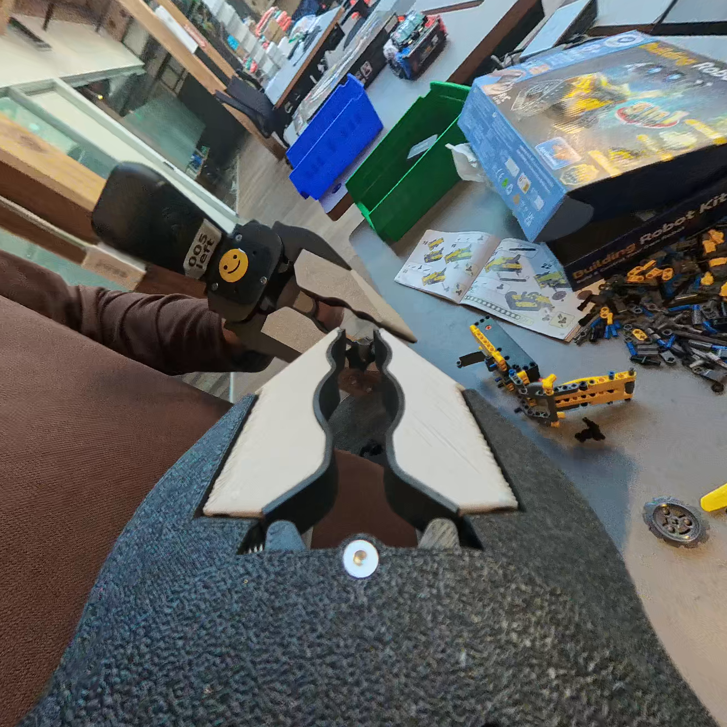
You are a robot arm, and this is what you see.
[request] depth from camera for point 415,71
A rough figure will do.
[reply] 0.79 meters.
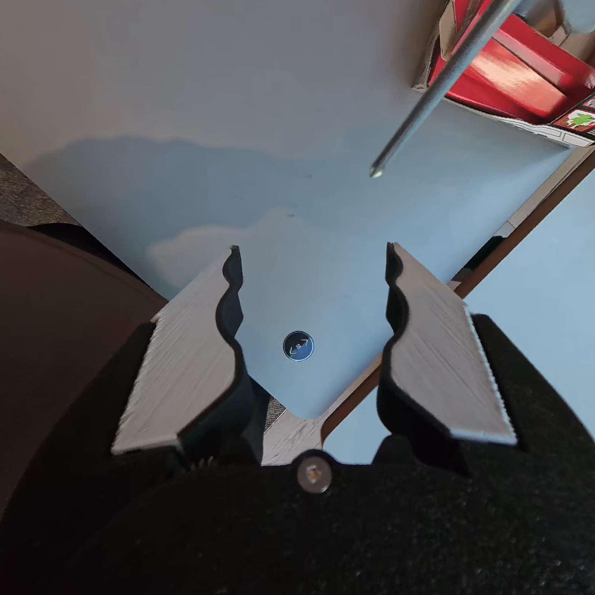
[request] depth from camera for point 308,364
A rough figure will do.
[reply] 0.36 meters.
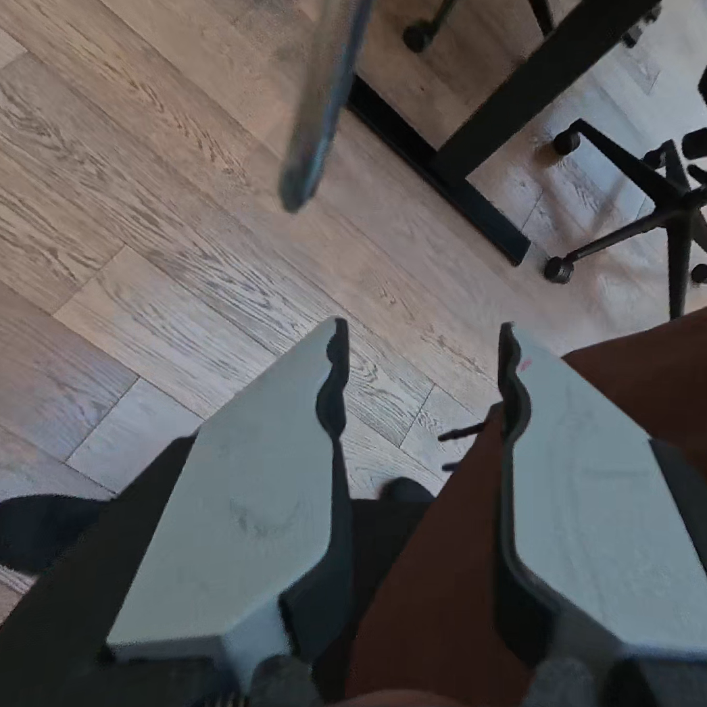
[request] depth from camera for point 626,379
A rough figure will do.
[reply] 0.22 meters.
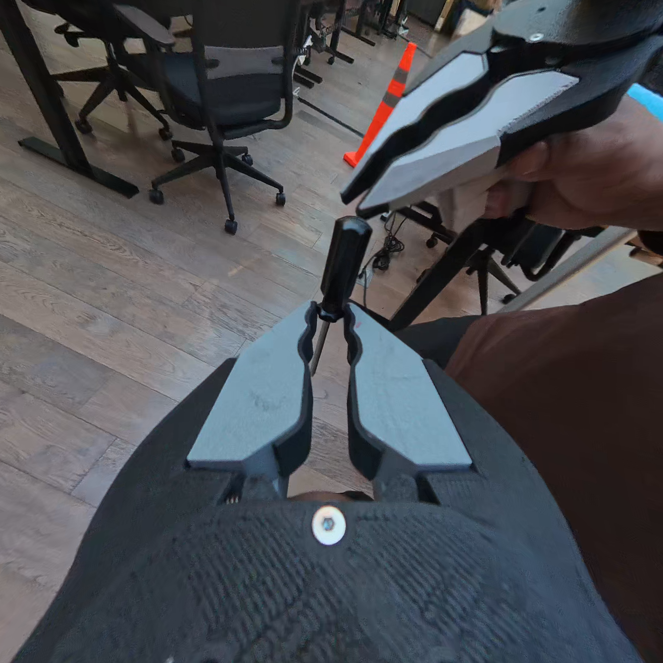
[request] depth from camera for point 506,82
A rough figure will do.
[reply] 0.13 meters.
